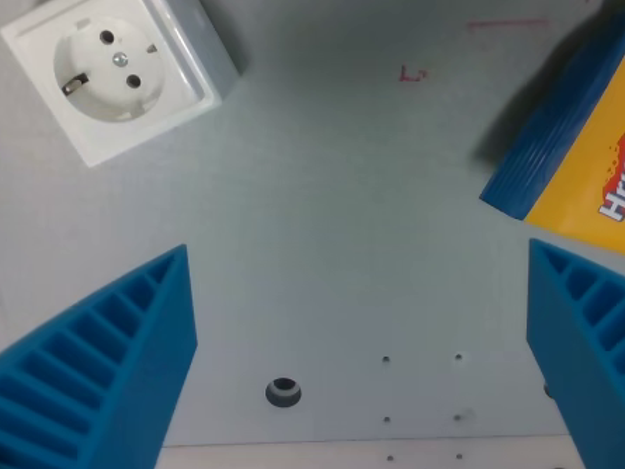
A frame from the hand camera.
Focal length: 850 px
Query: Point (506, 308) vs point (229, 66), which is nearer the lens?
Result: point (229, 66)
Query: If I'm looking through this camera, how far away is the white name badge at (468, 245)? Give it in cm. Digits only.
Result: Not in this picture.
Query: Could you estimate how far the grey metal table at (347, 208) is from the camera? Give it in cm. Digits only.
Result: 39.0
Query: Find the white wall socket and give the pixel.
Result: (121, 49)
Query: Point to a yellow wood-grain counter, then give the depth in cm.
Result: No yellow wood-grain counter in view.
